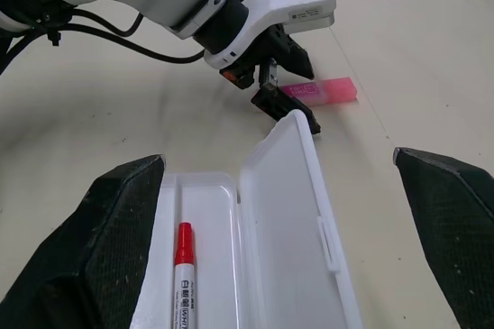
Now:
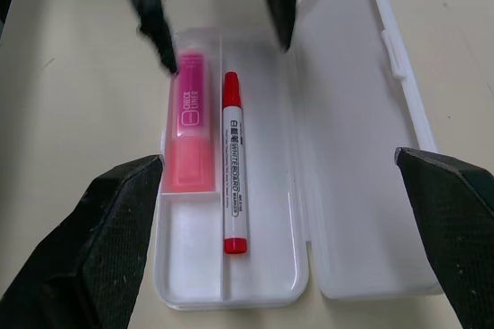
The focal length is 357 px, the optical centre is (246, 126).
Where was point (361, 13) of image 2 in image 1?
[301, 185]
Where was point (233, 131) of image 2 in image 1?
[184, 293]
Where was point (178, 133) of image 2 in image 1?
hidden
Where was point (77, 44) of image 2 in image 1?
[30, 194]
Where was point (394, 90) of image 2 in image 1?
[332, 279]
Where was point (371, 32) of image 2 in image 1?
[311, 208]
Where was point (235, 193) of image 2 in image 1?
out of view
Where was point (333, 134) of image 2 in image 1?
[283, 303]
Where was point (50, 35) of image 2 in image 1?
[3, 184]
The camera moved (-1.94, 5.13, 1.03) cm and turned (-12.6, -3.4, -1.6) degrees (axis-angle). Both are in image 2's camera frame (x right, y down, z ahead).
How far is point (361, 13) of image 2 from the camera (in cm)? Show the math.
Match in image 1: (301, 185)
Lens distortion: small
With the camera's turn undone = (301, 185) rotated by (12.6, 3.4, 1.6) degrees = (322, 108)
Shift in y = 108 − 13 = 95 px
Pixels from centre = 108 − 126 = -18 px
Depth = (focal length × move down − pixels from centre × move ahead) / shift = (357 × 5.13 − (-18) × 1.03) / 95 = (1831.41 − (-18.54)) / 95 = 1849.95 / 95 = 19.5 cm
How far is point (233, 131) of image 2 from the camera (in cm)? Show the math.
Match in image 1: (184, 293)
Lens distortion: small
With the camera's turn undone = (184, 293) rotated by (12.6, 3.4, 1.6) degrees = (206, 203)
Shift in y = 203 − 131 = 72 px
Pixels from centre = 203 − 126 = 77 px
Depth = (focal length × move down − pixels from centre × move ahead) / shift = (357 × 5.13 − 77 × 1.03) / 72 = (1831.41 − 79.31) / 72 = 1752.1 / 72 = 24.3 cm
